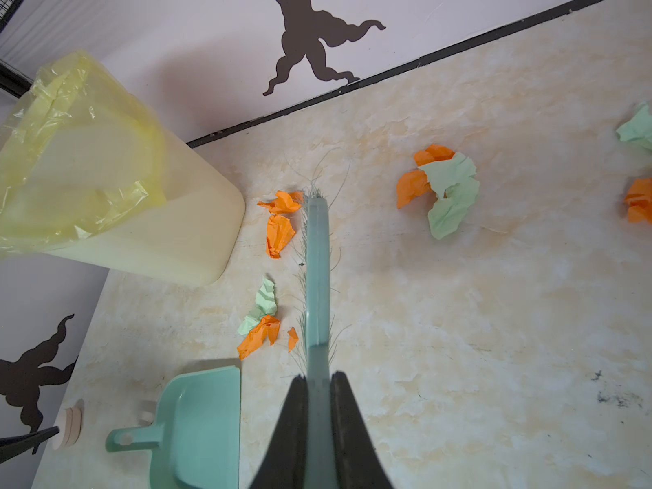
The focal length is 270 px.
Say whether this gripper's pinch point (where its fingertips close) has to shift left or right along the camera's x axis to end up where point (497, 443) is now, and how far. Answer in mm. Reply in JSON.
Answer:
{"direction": "right", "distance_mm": 152}

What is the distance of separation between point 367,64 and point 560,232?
382mm

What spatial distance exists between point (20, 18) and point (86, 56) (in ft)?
1.204

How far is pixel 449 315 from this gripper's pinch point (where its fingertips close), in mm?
240

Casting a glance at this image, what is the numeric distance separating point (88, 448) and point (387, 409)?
1.755ft

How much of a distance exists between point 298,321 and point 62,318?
61.5cm

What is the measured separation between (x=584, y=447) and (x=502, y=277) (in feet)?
0.435

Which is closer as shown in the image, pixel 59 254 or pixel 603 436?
pixel 603 436

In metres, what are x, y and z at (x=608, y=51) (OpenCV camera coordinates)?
(0.316, -0.203, 0.308)

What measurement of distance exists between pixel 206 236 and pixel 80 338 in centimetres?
50.5

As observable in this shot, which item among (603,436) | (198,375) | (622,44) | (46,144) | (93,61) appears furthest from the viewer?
(198,375)

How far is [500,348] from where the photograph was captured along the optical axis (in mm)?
268

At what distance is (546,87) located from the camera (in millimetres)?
325

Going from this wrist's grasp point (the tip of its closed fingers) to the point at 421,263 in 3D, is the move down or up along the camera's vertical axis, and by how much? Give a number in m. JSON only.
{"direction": "up", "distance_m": 0.026}

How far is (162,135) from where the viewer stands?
1.099 ft

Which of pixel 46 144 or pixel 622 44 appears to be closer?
pixel 46 144

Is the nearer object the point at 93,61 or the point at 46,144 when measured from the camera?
the point at 46,144

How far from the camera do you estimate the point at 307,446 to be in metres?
0.073

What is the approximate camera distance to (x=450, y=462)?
0.258 meters

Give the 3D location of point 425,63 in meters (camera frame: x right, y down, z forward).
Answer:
(0.160, -0.273, 0.435)

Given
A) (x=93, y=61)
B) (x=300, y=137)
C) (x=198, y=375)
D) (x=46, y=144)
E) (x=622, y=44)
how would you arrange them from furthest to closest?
(x=300, y=137)
(x=198, y=375)
(x=622, y=44)
(x=93, y=61)
(x=46, y=144)

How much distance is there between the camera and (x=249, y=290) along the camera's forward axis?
0.429 meters

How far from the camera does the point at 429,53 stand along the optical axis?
0.445 metres

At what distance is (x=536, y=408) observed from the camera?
0.803 ft

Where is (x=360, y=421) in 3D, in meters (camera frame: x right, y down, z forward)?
(0.009, 0.043, 0.073)

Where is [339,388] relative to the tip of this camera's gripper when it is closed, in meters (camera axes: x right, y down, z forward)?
(0.008, -0.006, -0.012)

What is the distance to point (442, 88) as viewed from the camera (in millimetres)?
390
